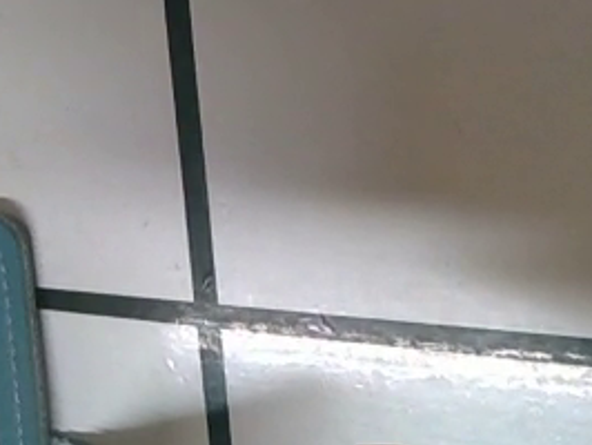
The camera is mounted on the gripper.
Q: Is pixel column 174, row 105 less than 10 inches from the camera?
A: Yes
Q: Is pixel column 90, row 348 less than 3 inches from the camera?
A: No
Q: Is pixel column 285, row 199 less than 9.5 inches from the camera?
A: Yes
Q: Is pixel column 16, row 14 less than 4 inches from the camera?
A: No
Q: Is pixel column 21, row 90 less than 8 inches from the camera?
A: Yes
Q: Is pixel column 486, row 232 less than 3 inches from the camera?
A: No
